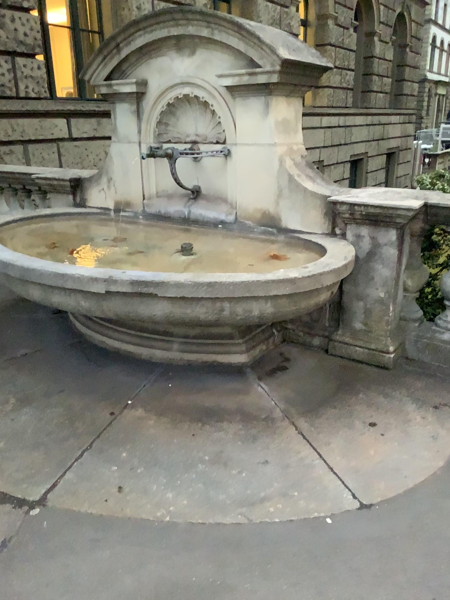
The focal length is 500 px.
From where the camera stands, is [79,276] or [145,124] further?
[145,124]

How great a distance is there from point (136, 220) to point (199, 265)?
130 centimetres

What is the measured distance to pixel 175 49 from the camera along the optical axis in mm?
3506

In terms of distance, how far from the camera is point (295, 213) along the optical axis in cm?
333

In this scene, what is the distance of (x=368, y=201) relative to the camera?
115 inches

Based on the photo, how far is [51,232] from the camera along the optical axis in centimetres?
461

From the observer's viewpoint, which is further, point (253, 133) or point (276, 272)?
point (253, 133)

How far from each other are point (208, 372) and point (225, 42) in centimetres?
213

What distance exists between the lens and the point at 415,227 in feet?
10.2

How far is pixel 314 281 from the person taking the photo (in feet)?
8.49

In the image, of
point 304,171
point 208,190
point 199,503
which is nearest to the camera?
point 199,503

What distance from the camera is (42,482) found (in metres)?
2.20

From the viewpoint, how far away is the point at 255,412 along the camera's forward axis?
2.73 m

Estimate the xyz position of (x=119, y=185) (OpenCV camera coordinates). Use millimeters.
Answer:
(-880, -912, 4188)

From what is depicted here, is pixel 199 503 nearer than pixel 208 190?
Yes

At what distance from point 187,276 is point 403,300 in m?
1.56

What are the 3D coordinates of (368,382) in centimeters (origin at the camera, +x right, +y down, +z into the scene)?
(88, 54, 304)

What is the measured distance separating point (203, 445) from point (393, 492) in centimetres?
89

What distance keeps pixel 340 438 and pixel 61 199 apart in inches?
132

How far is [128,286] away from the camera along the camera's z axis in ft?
8.25

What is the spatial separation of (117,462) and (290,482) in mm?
807

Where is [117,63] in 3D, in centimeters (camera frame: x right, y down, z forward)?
(-80, -172, 371)

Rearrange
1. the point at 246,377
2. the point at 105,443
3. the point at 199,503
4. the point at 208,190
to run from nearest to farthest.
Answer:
the point at 199,503
the point at 105,443
the point at 246,377
the point at 208,190
